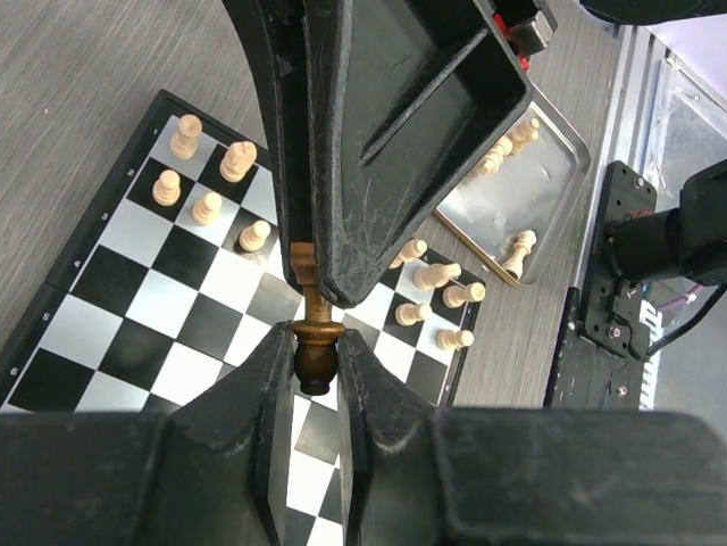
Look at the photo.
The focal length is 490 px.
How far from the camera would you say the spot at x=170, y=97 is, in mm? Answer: 308 mm.
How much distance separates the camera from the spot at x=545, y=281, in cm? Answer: 46.8 cm.
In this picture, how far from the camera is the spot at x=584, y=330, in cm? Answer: 46.9 cm.
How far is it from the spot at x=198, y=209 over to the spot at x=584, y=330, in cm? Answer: 36.2 cm.
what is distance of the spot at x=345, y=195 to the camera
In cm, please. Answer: 12.0 cm.
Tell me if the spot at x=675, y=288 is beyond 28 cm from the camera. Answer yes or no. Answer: Yes.
